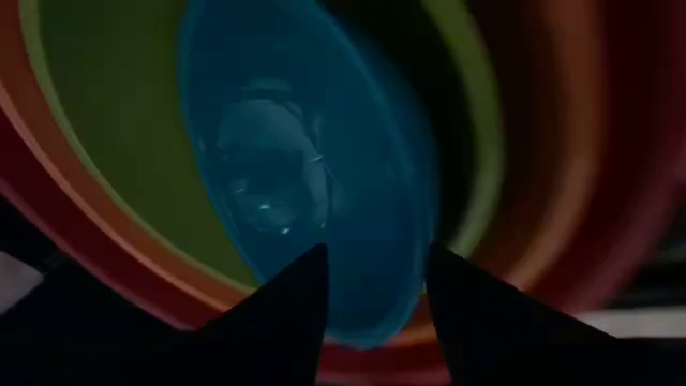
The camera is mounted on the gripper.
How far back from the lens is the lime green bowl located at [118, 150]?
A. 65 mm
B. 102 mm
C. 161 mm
C

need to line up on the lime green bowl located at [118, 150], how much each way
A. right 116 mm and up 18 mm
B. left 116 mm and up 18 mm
B

